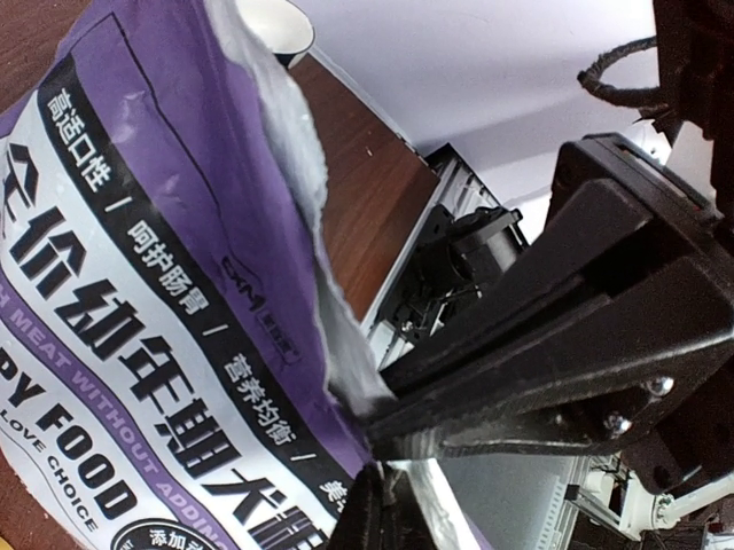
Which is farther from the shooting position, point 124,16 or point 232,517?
point 232,517

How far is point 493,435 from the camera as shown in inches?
3.17

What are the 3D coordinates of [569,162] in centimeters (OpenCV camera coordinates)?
(5.3, -3.5, 9.4)

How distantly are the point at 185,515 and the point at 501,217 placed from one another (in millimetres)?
340

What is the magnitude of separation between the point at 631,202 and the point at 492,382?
0.052 metres

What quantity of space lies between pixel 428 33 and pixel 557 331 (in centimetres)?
51.1

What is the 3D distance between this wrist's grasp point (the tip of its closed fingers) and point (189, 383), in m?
0.071

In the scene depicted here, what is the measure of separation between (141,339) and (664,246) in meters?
0.150

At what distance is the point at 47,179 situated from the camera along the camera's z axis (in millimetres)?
89

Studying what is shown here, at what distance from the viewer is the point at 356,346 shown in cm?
7.3

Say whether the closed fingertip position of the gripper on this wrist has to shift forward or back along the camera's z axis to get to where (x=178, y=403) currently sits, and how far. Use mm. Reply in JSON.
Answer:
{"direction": "forward", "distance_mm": 24}

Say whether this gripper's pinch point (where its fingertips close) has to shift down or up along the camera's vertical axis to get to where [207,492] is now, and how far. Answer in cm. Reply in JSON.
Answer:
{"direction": "down", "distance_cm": 2.5}

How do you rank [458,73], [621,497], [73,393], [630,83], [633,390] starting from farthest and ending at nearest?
[621,497] → [458,73] → [630,83] → [73,393] → [633,390]

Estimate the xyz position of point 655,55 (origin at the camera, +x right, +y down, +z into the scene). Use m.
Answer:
(0.344, -0.285, 0.332)

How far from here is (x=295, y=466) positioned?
0.417 ft

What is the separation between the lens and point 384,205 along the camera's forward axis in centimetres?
47.2

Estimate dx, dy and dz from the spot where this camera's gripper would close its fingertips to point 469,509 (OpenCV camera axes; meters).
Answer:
(0.118, 0.234, 0.339)

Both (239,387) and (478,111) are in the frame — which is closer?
(239,387)

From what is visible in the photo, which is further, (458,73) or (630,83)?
(458,73)

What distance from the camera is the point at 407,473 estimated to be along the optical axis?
0.283ft

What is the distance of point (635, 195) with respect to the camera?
0.075 meters

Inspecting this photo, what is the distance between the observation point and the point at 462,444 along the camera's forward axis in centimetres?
7.9

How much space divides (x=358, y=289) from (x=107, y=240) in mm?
327

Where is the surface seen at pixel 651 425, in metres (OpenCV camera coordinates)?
(0.070, 0.035, 0.077)

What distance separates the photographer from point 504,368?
66 mm

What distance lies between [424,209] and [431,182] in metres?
0.052

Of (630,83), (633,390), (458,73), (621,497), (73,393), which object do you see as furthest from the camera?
(621,497)
